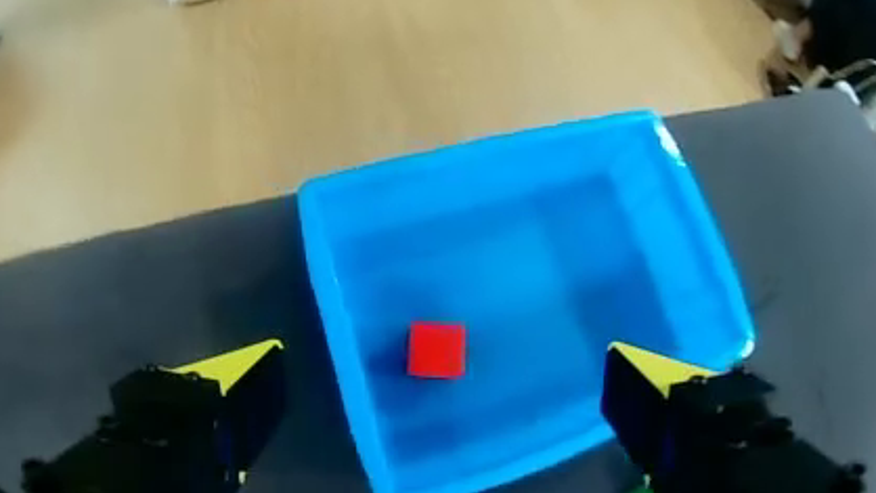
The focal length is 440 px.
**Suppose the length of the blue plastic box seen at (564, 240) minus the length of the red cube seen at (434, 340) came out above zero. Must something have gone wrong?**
no

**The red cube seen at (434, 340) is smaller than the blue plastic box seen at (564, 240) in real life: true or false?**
true

